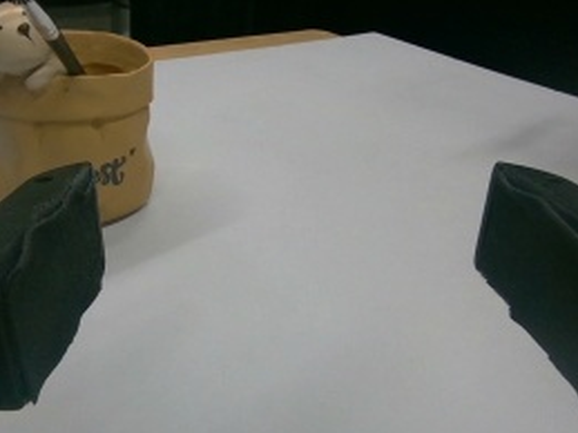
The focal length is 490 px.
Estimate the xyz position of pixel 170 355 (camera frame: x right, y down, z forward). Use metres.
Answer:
(-0.044, 0.052, 0.177)

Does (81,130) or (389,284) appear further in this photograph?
(389,284)

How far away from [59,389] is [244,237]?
0.114m

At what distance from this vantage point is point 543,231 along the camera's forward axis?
84 mm

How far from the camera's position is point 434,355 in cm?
20.1

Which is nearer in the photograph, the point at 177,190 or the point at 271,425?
the point at 271,425

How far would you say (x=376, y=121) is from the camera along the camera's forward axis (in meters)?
0.413

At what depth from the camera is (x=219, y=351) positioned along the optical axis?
0.183 meters

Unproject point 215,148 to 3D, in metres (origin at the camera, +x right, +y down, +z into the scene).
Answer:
(-0.050, -0.046, 0.324)

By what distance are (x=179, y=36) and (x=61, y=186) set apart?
101.74 inches

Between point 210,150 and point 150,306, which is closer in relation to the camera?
point 150,306

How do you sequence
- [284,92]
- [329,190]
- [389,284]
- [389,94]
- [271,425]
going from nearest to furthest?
[271,425] → [389,284] → [329,190] → [284,92] → [389,94]

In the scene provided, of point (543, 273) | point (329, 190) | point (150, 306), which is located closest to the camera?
point (543, 273)

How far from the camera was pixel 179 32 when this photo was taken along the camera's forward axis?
2430 mm

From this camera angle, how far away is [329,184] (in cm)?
30.8

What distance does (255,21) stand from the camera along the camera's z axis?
161.6 cm

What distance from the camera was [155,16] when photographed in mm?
2289

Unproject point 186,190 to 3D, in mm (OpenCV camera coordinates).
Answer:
(-59, -15, 274)

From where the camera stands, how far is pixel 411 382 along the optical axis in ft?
0.614

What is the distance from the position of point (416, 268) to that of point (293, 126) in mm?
171

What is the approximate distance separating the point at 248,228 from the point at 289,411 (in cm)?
10.8

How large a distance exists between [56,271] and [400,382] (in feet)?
0.476

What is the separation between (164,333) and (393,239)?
137mm
